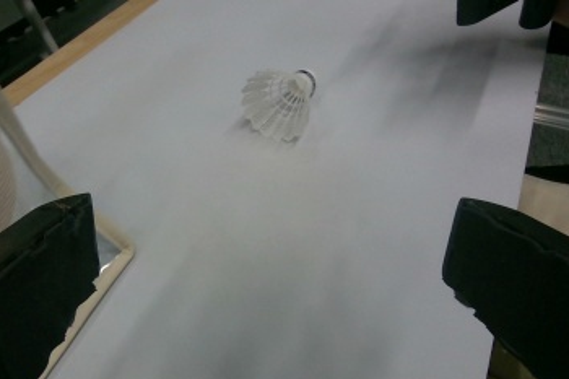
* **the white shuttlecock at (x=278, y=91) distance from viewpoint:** 33.3cm
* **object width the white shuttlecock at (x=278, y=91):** 6.2cm
